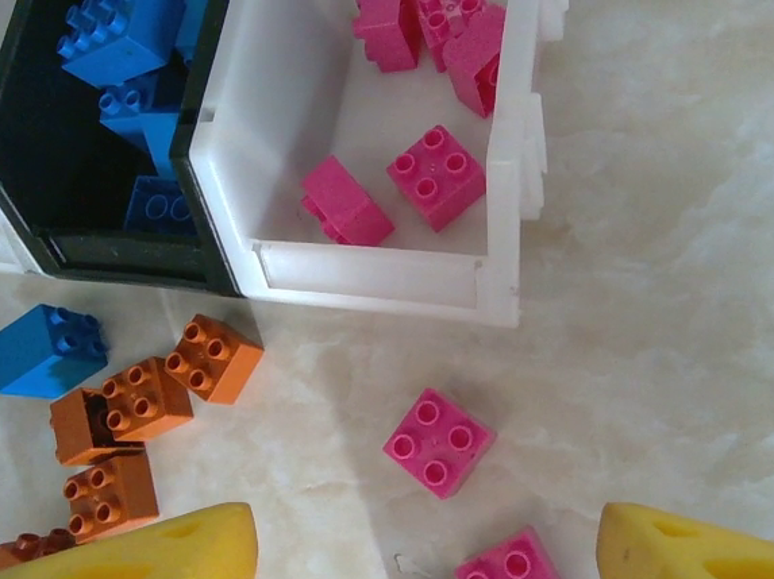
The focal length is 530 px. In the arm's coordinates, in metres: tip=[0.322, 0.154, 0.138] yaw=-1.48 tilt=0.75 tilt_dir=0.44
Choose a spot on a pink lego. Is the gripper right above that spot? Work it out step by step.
Pink lego: pixel (438, 444)
Going straight down, the gripper lands at: (523, 492)
Offset right in the image: about -0.029 m
Offset up in the image: about 0.019 m
Image right, in the arm's axes = (cos(yaw), sin(yaw)) = (cos(-1.48), sin(-1.48)) = (0.091, -0.996)
Image up, in the arm's axes = (-sin(yaw), cos(yaw)) = (0.996, 0.091)
Move = offset right * image right + offset up * image up = -0.029 * (0.091, -0.996) + 0.019 * (0.996, 0.091) = (0.016, 0.031) m
Goal = tip + move = (0.322, 0.154) + (0.016, 0.031) = (0.338, 0.185) m
Distance to move = sqrt(0.016^2 + 0.031^2) = 0.035 m
Lined up (within 0.02 m)? 0.035 >= 0.02, so no
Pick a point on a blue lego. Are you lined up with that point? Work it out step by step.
Blue lego: pixel (50, 350)
Going straight down, the gripper lands at: (523, 492)
Offset right in the image: about -0.221 m
Offset up in the image: about 0.064 m
Image right, in the arm's axes = (cos(yaw), sin(yaw)) = (cos(-1.48), sin(-1.48)) = (0.091, -0.996)
Image up, in the arm's axes = (-sin(yaw), cos(yaw)) = (0.996, 0.091)
Move = offset right * image right + offset up * image up = -0.221 * (0.091, -0.996) + 0.064 * (0.996, 0.091) = (0.044, 0.226) m
Goal = tip + move = (0.322, 0.154) + (0.044, 0.226) = (0.366, 0.380) m
Distance to move = sqrt(0.044^2 + 0.226^2) = 0.230 m
Lined up (within 0.02 m)? 0.230 >= 0.02, so no
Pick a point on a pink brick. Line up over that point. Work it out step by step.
Pink brick: pixel (441, 178)
Going straight down, the gripper lands at: (523, 492)
Offset right in the image: about -0.025 m
Offset up in the image: about 0.129 m
Image right, in the arm's axes = (cos(yaw), sin(yaw)) = (cos(-1.48), sin(-1.48)) = (0.091, -0.996)
Image up, in the arm's axes = (-sin(yaw), cos(yaw)) = (0.996, 0.091)
Move = offset right * image right + offset up * image up = -0.025 * (0.091, -0.996) + 0.129 * (0.996, 0.091) = (0.126, 0.037) m
Goal = tip + move = (0.322, 0.154) + (0.126, 0.037) = (0.448, 0.191) m
Distance to move = sqrt(0.126^2 + 0.037^2) = 0.131 m
Lined up already (within 0.02 m)? 0.131 >= 0.02, so no
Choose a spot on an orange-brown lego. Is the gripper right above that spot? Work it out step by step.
Orange-brown lego: pixel (212, 361)
Going straight down, the gripper lands at: (523, 492)
Offset right in the image: about -0.136 m
Offset up in the image: about 0.057 m
Image right, in the arm's axes = (cos(yaw), sin(yaw)) = (cos(-1.48), sin(-1.48)) = (0.091, -0.996)
Image up, in the arm's axes = (-sin(yaw), cos(yaw)) = (0.996, 0.091)
Move = offset right * image right + offset up * image up = -0.136 * (0.091, -0.996) + 0.057 * (0.996, 0.091) = (0.044, 0.141) m
Goal = tip + move = (0.322, 0.154) + (0.044, 0.141) = (0.366, 0.295) m
Distance to move = sqrt(0.044^2 + 0.141^2) = 0.148 m
Lined up (within 0.02 m)? 0.148 >= 0.02, so no
